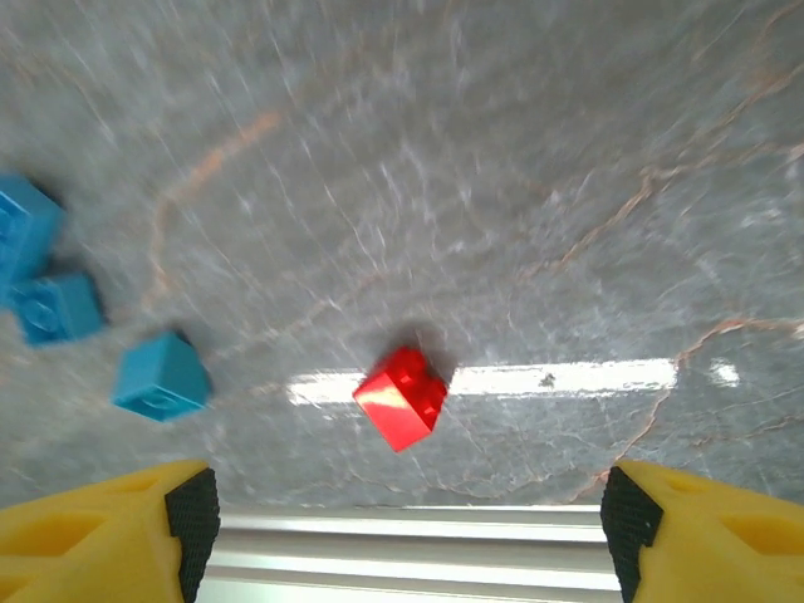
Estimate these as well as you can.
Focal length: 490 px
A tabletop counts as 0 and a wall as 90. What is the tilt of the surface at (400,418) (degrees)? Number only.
0
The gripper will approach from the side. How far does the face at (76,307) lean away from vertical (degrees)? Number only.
6
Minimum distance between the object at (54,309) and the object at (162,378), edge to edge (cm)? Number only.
2
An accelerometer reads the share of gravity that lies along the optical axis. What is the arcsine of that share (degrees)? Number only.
70
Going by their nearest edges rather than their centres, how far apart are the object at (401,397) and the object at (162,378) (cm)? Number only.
9
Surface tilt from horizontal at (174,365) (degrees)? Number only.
88
